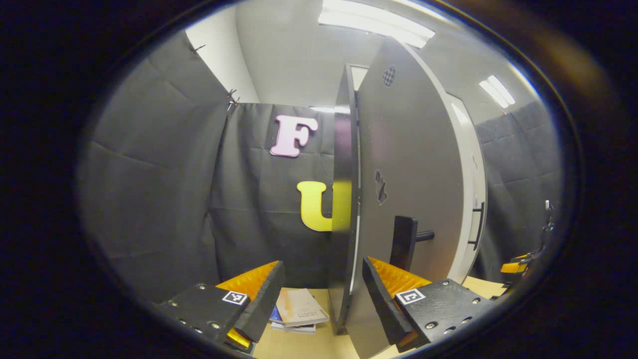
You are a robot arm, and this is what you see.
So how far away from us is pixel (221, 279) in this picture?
65.7 centimeters.

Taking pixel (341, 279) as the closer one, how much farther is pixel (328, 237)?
51.0 centimeters.

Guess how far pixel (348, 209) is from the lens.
38.8 centimeters.

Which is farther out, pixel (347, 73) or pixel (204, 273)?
Pixel (204, 273).

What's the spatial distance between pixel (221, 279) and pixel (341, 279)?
82.6 centimeters.

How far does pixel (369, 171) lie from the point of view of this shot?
35.1 centimeters.

